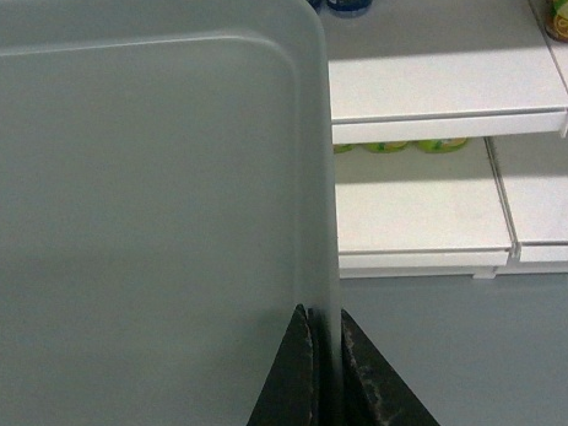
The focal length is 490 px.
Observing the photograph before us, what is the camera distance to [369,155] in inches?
36.37

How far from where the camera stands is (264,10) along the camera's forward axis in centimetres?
14.3

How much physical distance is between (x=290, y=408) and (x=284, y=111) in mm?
86

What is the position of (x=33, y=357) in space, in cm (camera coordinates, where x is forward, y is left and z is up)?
(10.5, 5.5, -3.2)

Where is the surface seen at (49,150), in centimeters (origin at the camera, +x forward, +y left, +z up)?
(13.5, 6.6, 1.8)

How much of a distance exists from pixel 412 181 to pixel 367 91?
279mm

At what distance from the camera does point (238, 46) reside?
14.9 cm

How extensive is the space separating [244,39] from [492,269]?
34.20 inches

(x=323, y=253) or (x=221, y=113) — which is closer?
(x=323, y=253)

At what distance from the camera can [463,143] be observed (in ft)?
2.95

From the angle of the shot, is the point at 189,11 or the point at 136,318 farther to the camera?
the point at 189,11

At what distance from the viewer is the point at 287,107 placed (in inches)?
5.37

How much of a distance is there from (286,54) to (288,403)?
104mm

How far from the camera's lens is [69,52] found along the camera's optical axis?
0.506 ft

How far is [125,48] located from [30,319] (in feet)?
0.29

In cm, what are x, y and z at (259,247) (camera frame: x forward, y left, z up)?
(11.4, 0.6, -0.8)

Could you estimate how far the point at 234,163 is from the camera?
0.13 meters

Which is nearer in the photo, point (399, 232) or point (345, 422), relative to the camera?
point (345, 422)

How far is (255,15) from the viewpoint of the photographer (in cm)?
14.5

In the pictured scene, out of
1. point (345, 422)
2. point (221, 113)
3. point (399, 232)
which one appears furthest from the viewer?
point (399, 232)

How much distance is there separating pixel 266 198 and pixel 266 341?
0.118 ft

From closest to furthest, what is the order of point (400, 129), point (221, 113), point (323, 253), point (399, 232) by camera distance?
point (323, 253), point (221, 113), point (400, 129), point (399, 232)

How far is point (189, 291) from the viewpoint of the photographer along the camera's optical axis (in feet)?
0.36
